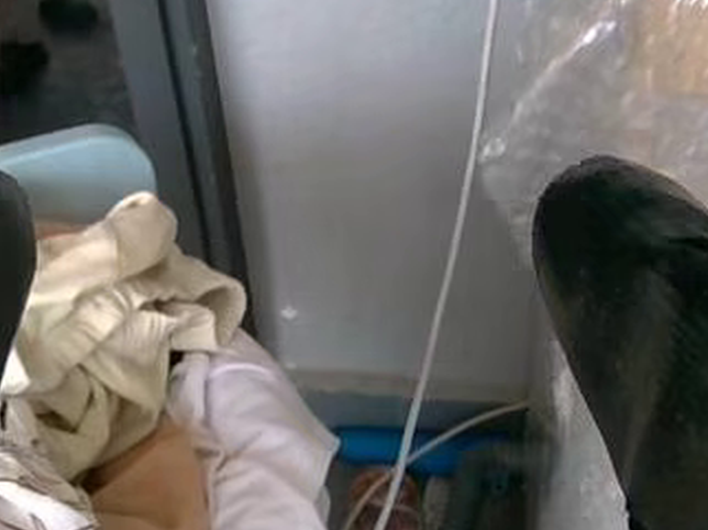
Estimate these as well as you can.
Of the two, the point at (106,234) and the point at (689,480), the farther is the point at (106,234).
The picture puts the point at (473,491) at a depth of 0.944m.
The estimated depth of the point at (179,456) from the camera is 0.369m.
